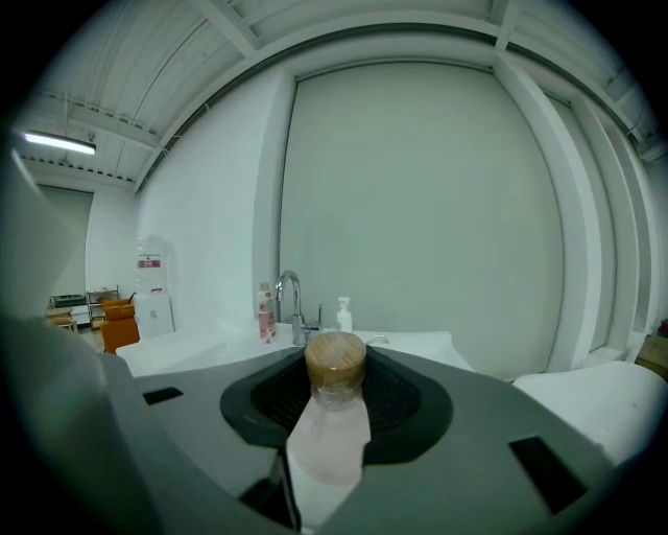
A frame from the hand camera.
(1) What's the distance between the point at (x=303, y=240) and the point at (x=470, y=339) (centimetres)?
Solution: roughly 88.6 cm
(2) Estimate the camera's range to the point at (x=453, y=214). Measure in centimetres.
Solution: roughly 55.3 cm
(3) I'm checking: the point at (x=419, y=185) further than 30 cm from the camera? Reply YES or NO.
Solution: YES
